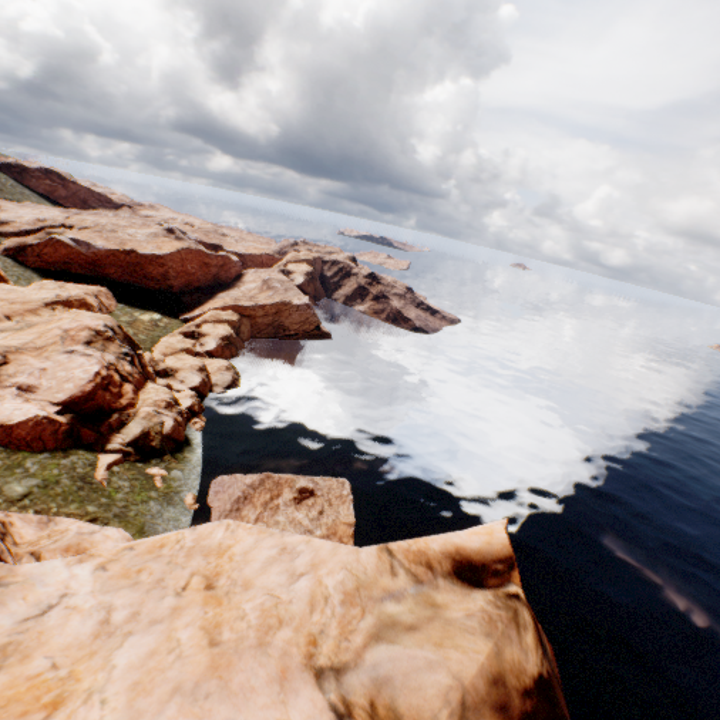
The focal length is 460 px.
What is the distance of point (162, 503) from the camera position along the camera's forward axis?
3762 centimetres

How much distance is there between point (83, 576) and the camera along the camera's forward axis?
380 inches

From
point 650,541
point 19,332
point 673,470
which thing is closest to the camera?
point 19,332

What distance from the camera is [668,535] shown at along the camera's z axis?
169 feet

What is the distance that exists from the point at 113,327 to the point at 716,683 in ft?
203

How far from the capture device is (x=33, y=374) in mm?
40655

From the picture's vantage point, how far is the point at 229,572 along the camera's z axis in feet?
34.4

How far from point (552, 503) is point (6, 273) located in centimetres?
7751

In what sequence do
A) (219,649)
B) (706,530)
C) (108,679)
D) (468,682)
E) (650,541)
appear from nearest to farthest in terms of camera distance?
1. (108,679)
2. (219,649)
3. (468,682)
4. (650,541)
5. (706,530)

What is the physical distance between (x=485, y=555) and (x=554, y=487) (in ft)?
158

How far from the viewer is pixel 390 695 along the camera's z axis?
28.9ft

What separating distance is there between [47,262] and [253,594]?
254ft

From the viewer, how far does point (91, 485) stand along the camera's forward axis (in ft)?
116

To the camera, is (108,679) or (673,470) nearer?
(108,679)

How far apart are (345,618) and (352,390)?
59.2 meters

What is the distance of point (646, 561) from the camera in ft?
152

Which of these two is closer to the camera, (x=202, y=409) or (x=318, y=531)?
(x=318, y=531)

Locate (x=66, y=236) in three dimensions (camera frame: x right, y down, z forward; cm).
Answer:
(-4536, -1884, 6972)

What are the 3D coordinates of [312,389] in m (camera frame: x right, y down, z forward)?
(-7.04, 4.40, 66.52)

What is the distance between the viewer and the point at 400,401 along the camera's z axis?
227 ft

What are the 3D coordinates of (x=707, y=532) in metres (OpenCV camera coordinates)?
(40.75, 20.39, 53.80)

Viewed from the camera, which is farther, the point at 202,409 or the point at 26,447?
the point at 202,409

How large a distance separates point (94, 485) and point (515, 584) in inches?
1356
